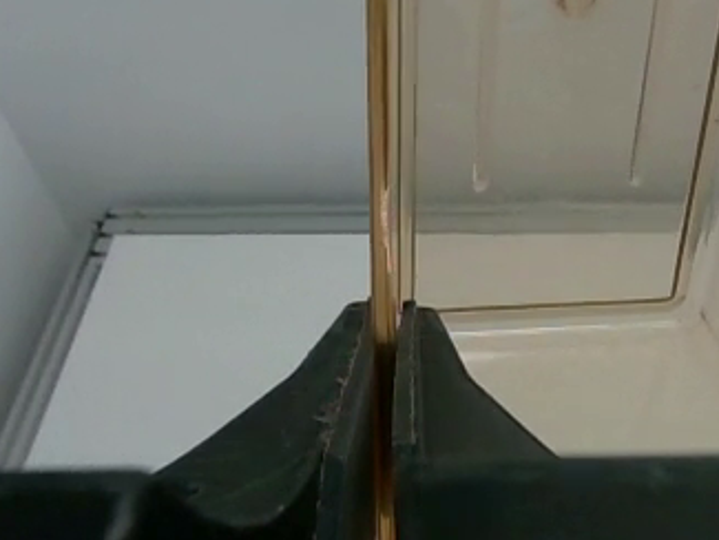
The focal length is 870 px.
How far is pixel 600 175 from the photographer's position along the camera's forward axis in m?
0.17

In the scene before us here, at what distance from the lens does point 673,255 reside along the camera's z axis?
0.587 ft

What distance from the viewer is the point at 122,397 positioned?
886 mm

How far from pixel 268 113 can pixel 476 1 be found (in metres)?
0.80

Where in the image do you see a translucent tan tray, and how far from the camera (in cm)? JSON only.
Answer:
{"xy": [602, 7], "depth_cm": 15.3}

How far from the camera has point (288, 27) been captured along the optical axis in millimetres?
843

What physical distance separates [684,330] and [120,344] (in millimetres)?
813

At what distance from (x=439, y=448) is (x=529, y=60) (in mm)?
95

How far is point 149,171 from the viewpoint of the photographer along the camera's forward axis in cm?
102.6

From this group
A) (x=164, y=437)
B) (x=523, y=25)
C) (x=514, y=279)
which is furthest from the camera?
(x=164, y=437)

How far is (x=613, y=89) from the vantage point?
16.1 cm

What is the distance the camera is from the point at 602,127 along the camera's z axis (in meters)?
0.17

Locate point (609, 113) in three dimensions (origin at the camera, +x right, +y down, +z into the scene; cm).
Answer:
(4.9, -3.0, 16.3)

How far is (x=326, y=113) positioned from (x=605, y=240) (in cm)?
77.1

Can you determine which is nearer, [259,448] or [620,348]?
[259,448]

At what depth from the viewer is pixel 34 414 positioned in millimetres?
891

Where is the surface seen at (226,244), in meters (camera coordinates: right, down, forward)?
(-0.148, -0.030, 0.997)

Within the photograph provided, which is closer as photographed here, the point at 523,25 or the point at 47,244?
the point at 523,25
